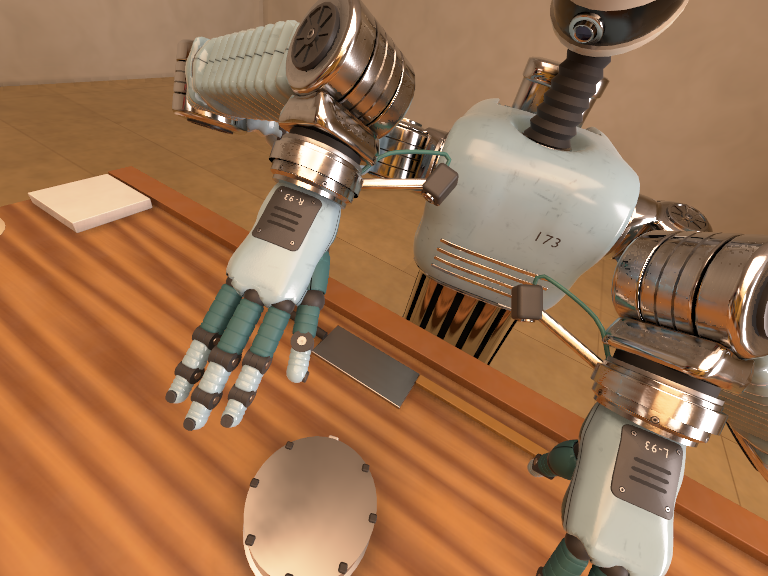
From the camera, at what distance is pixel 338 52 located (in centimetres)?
19.2

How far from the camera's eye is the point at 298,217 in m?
0.216

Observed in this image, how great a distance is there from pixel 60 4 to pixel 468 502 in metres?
4.846

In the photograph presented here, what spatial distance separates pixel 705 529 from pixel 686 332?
0.548 meters

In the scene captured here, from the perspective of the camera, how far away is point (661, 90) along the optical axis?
10.276 ft

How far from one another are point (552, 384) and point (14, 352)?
1854 mm

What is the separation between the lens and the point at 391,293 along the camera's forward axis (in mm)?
1937

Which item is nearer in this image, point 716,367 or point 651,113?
point 716,367

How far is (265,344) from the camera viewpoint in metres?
0.203

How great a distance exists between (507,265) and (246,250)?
426 mm

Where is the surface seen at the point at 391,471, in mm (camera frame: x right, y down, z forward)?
(11, 258, 473)

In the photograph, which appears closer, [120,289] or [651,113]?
[120,289]

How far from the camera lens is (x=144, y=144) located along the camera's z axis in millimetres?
2670

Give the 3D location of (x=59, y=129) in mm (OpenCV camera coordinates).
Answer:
(-2485, -1214, 2578)

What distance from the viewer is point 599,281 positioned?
2499 mm

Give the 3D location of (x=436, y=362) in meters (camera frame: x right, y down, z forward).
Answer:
(0.095, 0.134, 0.607)

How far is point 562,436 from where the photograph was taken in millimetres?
547

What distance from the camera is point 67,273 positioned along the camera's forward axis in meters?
0.615

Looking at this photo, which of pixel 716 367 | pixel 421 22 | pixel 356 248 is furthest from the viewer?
pixel 421 22

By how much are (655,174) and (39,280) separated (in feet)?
15.068

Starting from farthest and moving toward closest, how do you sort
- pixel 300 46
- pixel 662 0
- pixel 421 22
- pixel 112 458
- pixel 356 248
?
pixel 421 22
pixel 356 248
pixel 112 458
pixel 662 0
pixel 300 46

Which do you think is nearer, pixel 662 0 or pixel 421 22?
pixel 662 0

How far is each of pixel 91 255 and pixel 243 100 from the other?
580 millimetres
